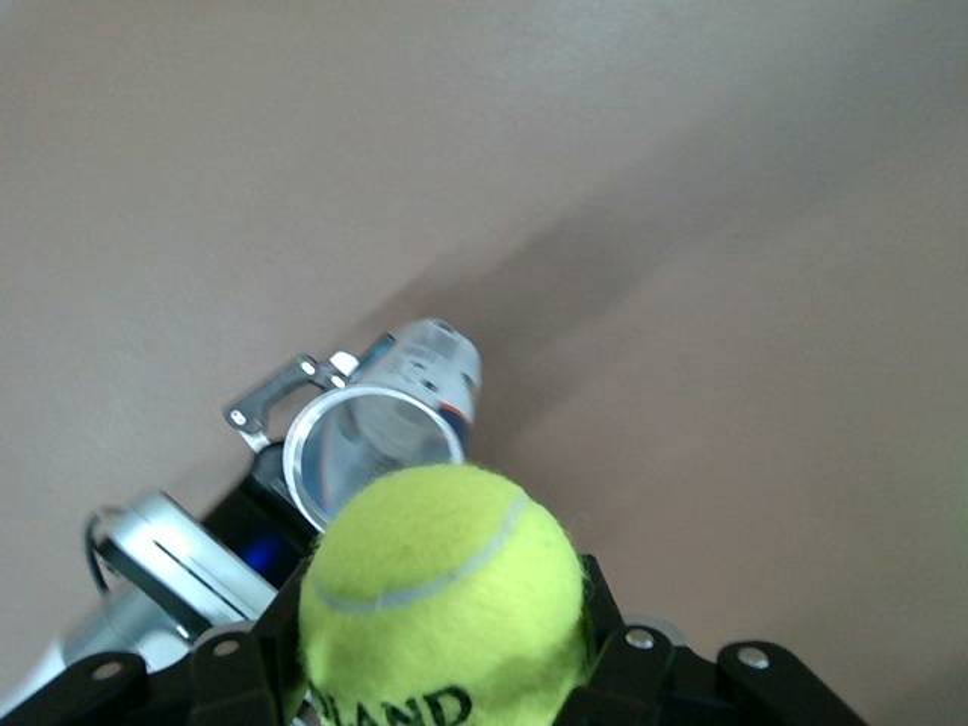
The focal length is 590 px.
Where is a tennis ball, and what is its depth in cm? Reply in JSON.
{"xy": [445, 581], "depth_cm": 10.9}
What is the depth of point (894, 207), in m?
0.428
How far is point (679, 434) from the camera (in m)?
0.479
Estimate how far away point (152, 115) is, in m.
0.407
